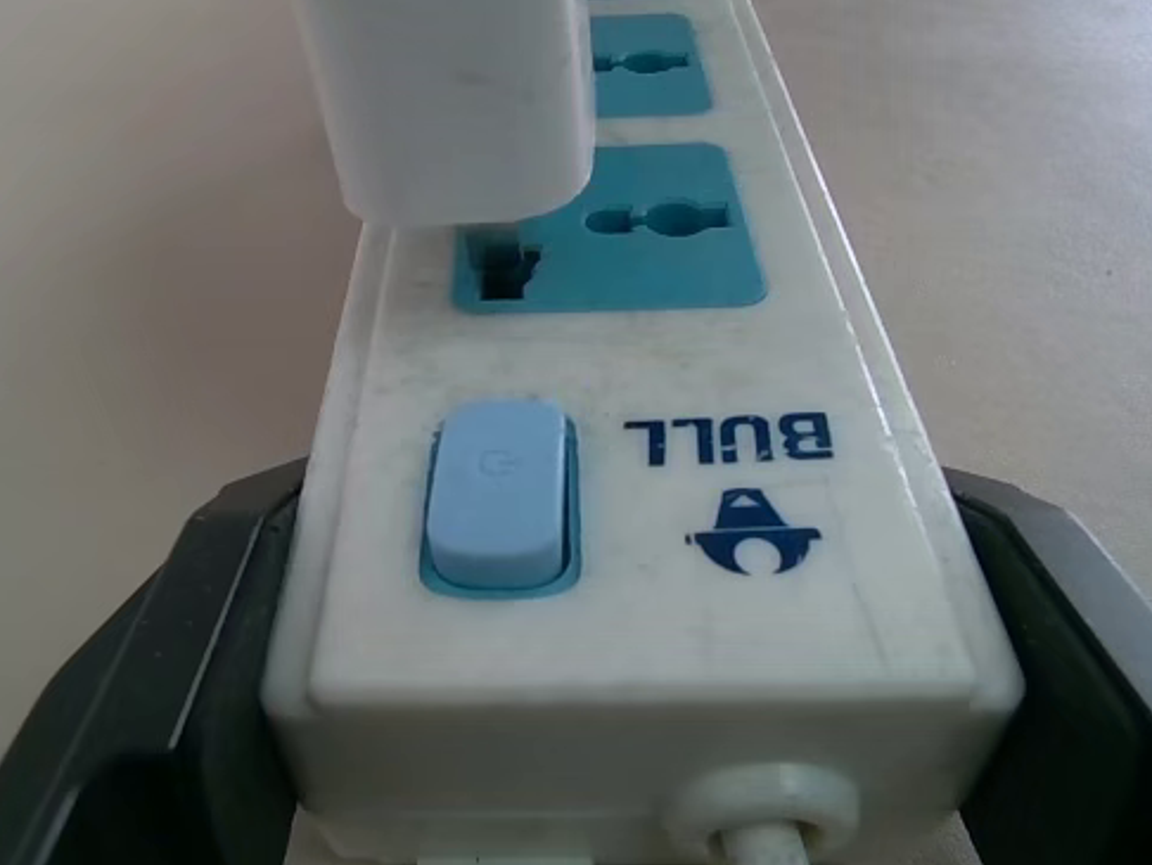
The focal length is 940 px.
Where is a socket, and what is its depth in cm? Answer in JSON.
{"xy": [603, 228], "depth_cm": 10.9}
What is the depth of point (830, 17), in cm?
22.7
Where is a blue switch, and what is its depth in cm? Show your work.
Pixel: (498, 496)
Edges: (427, 496), (570, 496)
Size in the image = 570 - 427 = 143 px
Actual size ~ 1.1 cm
Depth = focal length * actual size / size in the image = 940 * 1.1 / 143 = 7.2 cm
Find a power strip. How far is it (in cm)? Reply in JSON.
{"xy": [608, 437], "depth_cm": 8.3}
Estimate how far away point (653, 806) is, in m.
0.08
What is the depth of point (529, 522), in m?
0.07
